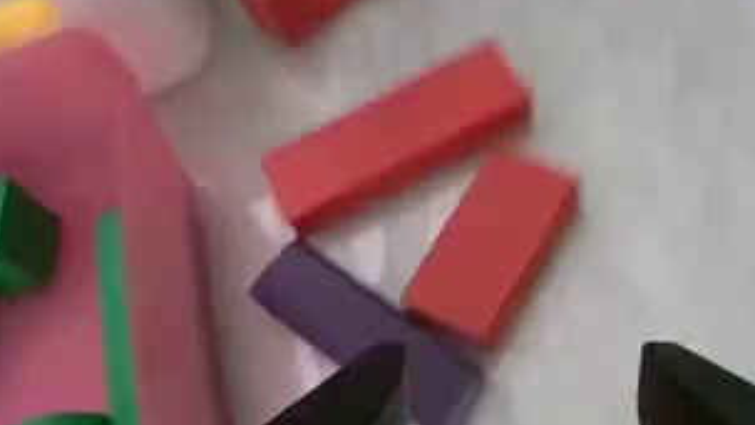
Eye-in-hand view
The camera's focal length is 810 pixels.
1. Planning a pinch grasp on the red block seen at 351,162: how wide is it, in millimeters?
My estimate is 30mm.
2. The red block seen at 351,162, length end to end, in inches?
Roughly 3.6in at its longest.
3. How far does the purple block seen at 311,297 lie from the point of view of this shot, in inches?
Its depth is about 9.8in.
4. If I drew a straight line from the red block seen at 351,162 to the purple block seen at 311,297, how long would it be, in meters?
0.048m or so.
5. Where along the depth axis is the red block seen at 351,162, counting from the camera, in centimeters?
The red block seen at 351,162 sits about 26.7cm away.
